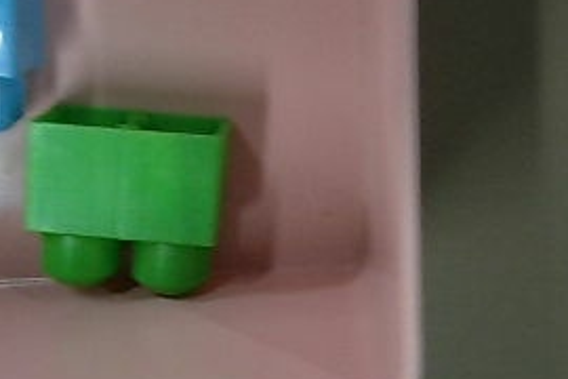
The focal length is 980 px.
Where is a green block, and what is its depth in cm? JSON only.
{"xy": [114, 175], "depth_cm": 31.6}
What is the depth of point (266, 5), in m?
0.335
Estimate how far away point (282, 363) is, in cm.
28.2
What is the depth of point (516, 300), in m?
0.355
